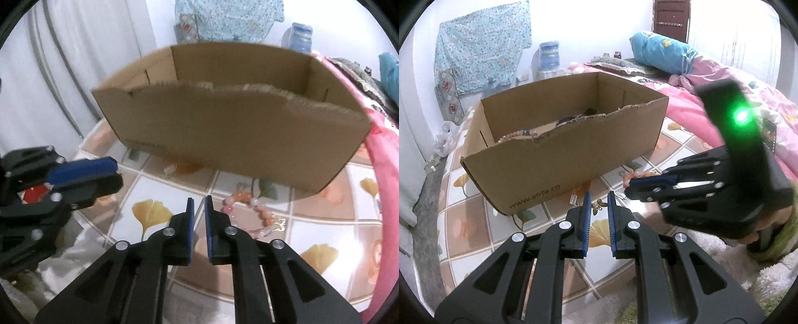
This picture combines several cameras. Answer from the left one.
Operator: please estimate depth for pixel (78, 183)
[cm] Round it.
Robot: 8 cm
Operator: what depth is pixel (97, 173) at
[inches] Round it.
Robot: 4 in
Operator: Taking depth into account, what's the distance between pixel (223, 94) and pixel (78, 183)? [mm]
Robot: 116 mm
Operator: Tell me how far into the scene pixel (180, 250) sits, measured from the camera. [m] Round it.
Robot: 0.07 m
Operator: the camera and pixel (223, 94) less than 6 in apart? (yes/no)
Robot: yes
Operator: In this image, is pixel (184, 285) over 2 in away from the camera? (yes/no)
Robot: yes
